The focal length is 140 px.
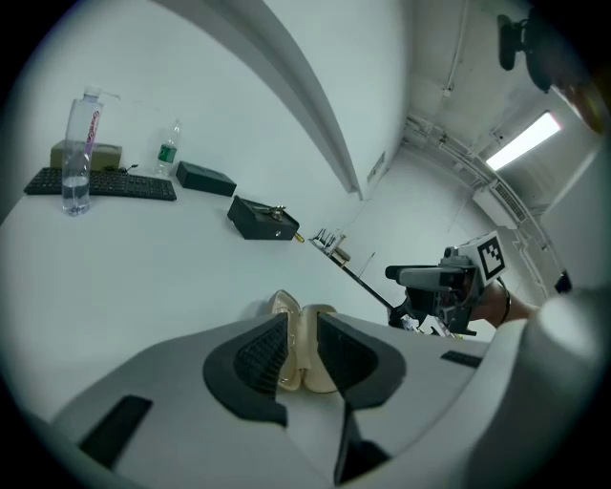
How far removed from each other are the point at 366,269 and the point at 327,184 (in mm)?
1990

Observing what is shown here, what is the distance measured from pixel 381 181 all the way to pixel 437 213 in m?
1.30

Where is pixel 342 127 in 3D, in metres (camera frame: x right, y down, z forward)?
(0.272, -0.828, 0.855)

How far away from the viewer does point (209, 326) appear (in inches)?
6.50

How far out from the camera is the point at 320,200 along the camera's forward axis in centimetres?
171.4

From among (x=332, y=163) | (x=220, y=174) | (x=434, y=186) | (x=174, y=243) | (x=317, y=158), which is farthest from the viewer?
(x=434, y=186)

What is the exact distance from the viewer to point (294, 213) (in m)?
1.47

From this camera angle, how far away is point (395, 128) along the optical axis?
161.1 centimetres

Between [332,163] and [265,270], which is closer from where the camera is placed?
[265,270]

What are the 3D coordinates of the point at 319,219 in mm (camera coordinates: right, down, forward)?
(219, -344, 2073)

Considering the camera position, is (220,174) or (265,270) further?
(220,174)

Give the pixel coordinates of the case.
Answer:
(305, 334)

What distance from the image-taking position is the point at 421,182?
2.29 metres

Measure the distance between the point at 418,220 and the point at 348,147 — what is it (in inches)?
89.03

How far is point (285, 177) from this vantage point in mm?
1036

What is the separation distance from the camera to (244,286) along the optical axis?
0.883 ft

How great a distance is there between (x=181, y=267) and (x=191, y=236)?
0.11 meters

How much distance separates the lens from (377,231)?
2714 mm
